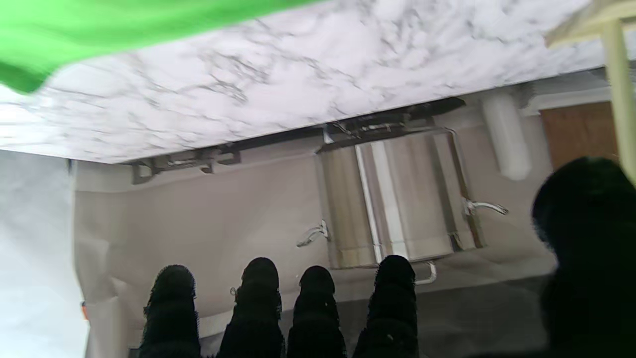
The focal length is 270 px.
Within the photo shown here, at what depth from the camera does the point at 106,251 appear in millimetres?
478

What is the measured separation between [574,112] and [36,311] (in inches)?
103.28

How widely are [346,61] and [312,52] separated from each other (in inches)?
1.74

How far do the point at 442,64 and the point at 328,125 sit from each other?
9.30 inches

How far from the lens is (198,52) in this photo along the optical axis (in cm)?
21.2

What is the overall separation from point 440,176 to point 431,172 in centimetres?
1.9

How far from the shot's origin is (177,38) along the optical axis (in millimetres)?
180

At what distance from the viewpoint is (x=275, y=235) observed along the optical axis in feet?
1.661

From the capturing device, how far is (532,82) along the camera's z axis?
503mm

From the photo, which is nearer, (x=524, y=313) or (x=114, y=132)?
(x=114, y=132)

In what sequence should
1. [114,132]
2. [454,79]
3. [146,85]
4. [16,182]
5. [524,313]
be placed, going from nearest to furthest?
[146,85] → [114,132] → [454,79] → [524,313] → [16,182]

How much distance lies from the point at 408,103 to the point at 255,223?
349 millimetres

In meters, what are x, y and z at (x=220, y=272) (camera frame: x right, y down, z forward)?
(-0.159, 0.158, 0.481)

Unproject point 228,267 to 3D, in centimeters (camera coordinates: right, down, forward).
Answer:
(-14.5, 15.0, 48.3)

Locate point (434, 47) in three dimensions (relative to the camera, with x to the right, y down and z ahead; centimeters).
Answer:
(13.0, -14.1, 28.2)

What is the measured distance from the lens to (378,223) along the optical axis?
51.7cm

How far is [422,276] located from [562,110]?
0.406m

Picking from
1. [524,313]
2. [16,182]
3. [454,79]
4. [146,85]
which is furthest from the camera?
[16,182]

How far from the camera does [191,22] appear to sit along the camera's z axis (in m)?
0.172

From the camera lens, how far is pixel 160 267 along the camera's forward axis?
47.2 cm

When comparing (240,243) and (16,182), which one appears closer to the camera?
(240,243)

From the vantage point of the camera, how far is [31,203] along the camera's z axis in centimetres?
167.8

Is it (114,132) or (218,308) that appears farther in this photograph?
(218,308)
